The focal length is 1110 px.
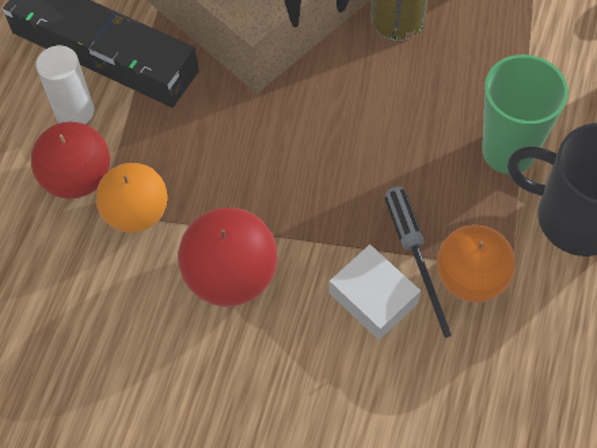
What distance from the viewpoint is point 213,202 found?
3.246 ft

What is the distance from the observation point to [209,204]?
0.99 m

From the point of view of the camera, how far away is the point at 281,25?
0.99m

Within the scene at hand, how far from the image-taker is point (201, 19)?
101.9 centimetres

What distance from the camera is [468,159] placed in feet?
3.29

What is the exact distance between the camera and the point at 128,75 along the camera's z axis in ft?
3.36

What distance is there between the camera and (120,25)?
40.54 inches

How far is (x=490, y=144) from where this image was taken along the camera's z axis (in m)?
0.96

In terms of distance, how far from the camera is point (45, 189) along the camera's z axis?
0.97 m
